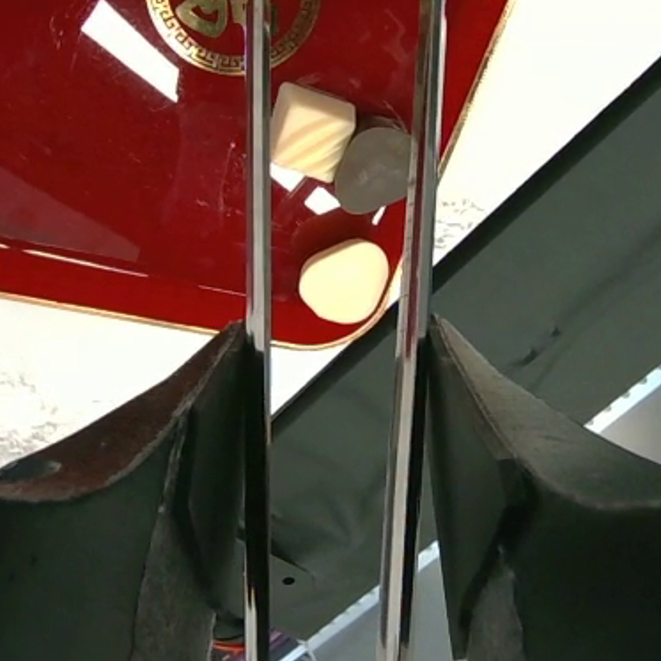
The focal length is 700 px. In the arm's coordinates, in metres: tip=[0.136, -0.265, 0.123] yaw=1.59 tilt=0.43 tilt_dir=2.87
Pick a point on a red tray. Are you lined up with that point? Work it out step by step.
Red tray: at (32, 85)
Going straight down, the gripper lands at: (301, 173)
Offset right in the image: about -0.085 m
Offset up in the image: about 0.031 m
Image right, in the arm's axes = (cos(yaw), sin(yaw)) = (cos(1.59), sin(1.59)) = (-0.019, 1.000)
Image up, in the arm's axes = (-sin(yaw), cos(yaw)) = (-1.000, -0.019)
Move = offset right * image right + offset up * image up = -0.085 * (-0.019, 1.000) + 0.031 * (-1.000, -0.019) = (-0.029, -0.086) m
Goal = tip + move = (0.136, -0.265) + (-0.029, -0.086) = (0.107, -0.351) m
Distance to move = sqrt((-0.029)^2 + (-0.086)^2) = 0.091 m
Lined up (within 0.02 m)? 0.091 >= 0.02, so no
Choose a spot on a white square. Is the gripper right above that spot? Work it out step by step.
White square: at (309, 128)
Going straight down, the gripper lands at: (301, 173)
Offset right in the image: about 0.003 m
Offset up in the image: about 0.016 m
Image right, in the arm's axes = (cos(yaw), sin(yaw)) = (cos(1.59), sin(1.59)) = (-0.019, 1.000)
Image up, in the arm's axes = (-sin(yaw), cos(yaw)) = (-1.000, -0.019)
Move = offset right * image right + offset up * image up = 0.003 * (-0.019, 1.000) + 0.016 * (-1.000, -0.019) = (-0.016, 0.003) m
Goal = tip + move = (0.136, -0.265) + (-0.016, 0.003) = (0.120, -0.262) m
Distance to move = sqrt((-0.016)^2 + 0.003^2) = 0.016 m
Lined up (within 0.02 m)? 0.016 < 0.02, so yes
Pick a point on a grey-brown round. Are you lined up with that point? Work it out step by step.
Grey-brown round: at (376, 169)
Going straight down, the gripper lands at: (301, 173)
Offset right in the image: about 0.025 m
Offset up in the image: about 0.002 m
Image right, in the arm's axes = (cos(yaw), sin(yaw)) = (cos(1.59), sin(1.59)) = (-0.019, 1.000)
Image up, in the arm's axes = (-sin(yaw), cos(yaw)) = (-1.000, -0.019)
Move = offset right * image right + offset up * image up = 0.025 * (-0.019, 1.000) + 0.002 * (-1.000, -0.019) = (-0.002, 0.025) m
Goal = tip + move = (0.136, -0.265) + (-0.002, 0.025) = (0.134, -0.240) m
Distance to move = sqrt((-0.002)^2 + 0.025^2) = 0.025 m
Lined up (within 0.02 m)? 0.025 >= 0.02, so no
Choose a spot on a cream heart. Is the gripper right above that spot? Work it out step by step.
Cream heart: at (344, 282)
Going straight down, the gripper lands at: (301, 173)
Offset right in the image: about 0.014 m
Offset up in the image: about -0.043 m
Image right, in the arm's axes = (cos(yaw), sin(yaw)) = (cos(1.59), sin(1.59)) = (-0.019, 1.000)
Image up, in the arm's axes = (-sin(yaw), cos(yaw)) = (-1.000, -0.019)
Move = offset right * image right + offset up * image up = 0.014 * (-0.019, 1.000) + (-0.043) * (-1.000, -0.019) = (0.043, 0.015) m
Goal = tip + move = (0.136, -0.265) + (0.043, 0.015) = (0.179, -0.250) m
Distance to move = sqrt(0.043^2 + 0.015^2) = 0.046 m
Lined up (within 0.02 m)? 0.046 >= 0.02, so no
